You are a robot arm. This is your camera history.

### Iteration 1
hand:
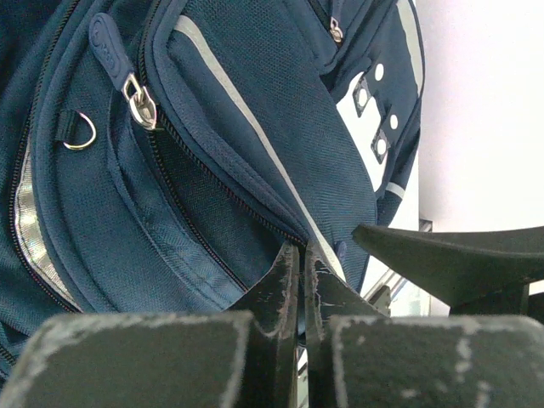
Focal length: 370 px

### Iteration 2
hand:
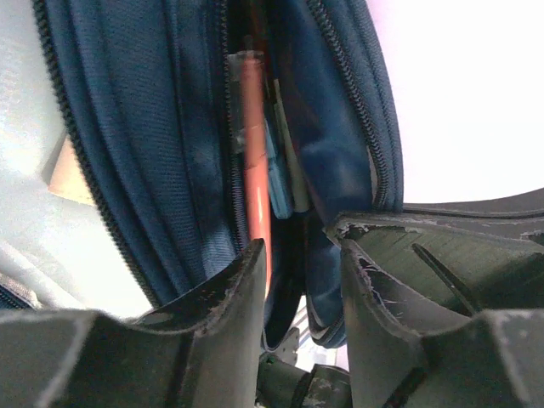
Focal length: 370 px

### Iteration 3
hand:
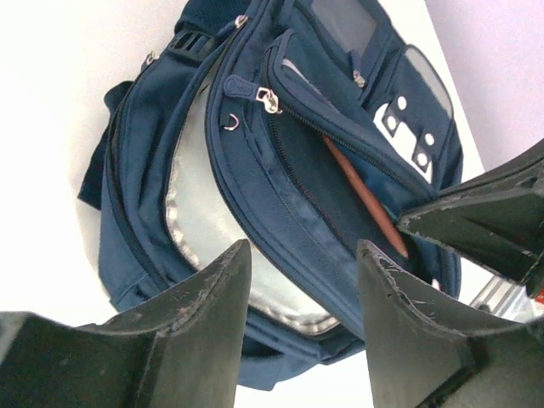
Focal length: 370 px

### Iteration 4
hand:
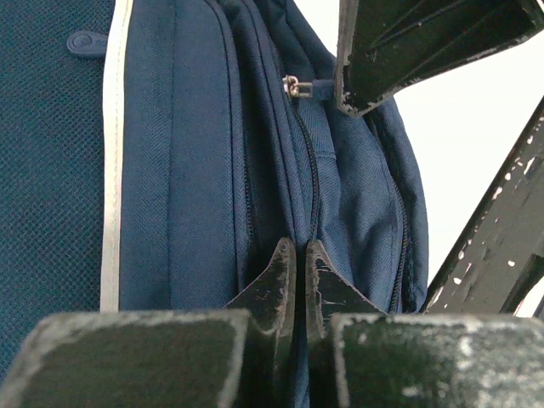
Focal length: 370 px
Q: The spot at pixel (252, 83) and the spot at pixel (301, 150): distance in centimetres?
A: 3.8 cm.
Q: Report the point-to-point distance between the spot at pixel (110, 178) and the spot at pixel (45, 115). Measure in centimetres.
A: 4.7 cm.
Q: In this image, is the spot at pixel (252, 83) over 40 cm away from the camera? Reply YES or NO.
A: NO.
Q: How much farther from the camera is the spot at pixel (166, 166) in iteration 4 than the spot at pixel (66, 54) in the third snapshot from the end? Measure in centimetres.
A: 7.4 cm.
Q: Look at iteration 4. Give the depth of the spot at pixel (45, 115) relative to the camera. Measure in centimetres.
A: 16.9 cm.
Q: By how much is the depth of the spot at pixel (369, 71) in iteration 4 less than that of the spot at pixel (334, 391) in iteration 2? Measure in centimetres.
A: 30.2 cm.
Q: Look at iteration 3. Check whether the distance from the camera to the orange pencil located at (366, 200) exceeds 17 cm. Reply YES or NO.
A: YES.
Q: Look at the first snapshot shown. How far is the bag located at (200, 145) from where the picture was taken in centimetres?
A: 14.5 cm.
